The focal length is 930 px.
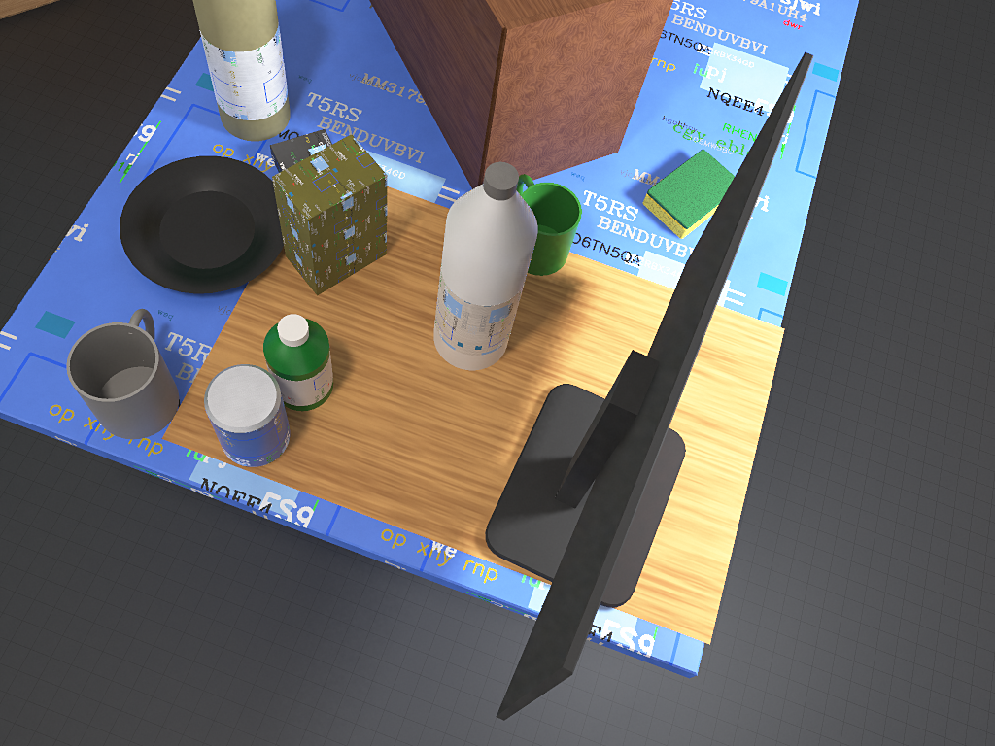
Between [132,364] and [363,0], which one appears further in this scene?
[363,0]

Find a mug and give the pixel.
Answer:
(553, 219)

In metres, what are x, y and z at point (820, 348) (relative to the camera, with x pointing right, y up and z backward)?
(0.709, 0.054, -2.039)

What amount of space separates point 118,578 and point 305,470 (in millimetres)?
858

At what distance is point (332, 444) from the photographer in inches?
40.13

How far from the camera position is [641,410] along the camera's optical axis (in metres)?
0.77

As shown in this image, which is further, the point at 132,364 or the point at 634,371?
the point at 132,364

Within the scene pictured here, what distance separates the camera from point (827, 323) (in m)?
2.07

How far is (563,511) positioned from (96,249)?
0.62 metres

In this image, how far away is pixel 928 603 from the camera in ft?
5.97

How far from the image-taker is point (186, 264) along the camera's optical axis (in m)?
1.09

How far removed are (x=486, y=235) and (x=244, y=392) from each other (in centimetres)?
28.8

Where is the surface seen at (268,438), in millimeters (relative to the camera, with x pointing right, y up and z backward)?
(-232, -66, -941)

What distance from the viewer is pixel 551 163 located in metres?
1.18

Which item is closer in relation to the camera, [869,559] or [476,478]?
[476,478]

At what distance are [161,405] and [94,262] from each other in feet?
0.75

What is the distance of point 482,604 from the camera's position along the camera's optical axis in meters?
1.72

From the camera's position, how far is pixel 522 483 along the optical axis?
39.95 inches

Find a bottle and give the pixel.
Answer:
(299, 361)
